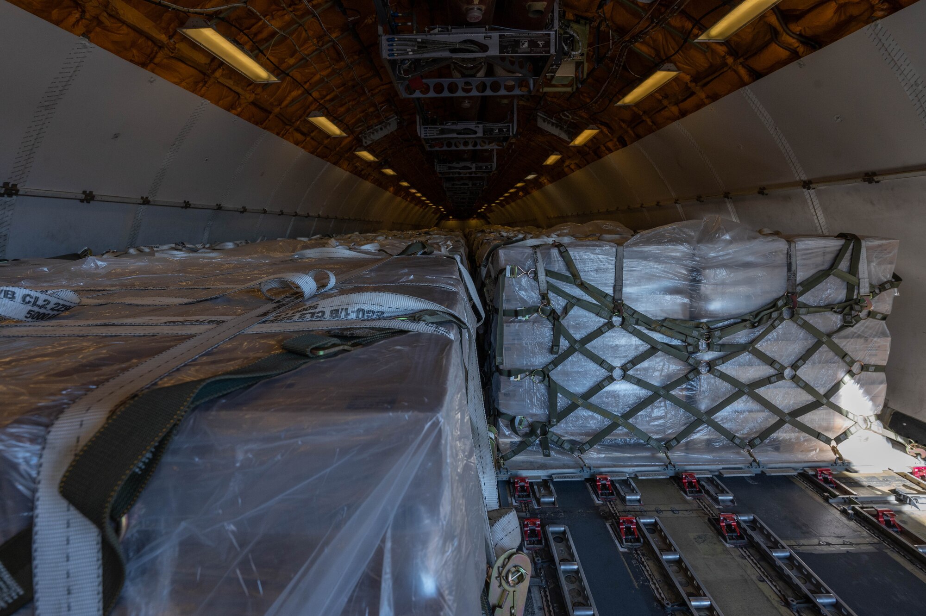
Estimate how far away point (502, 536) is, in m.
1.353
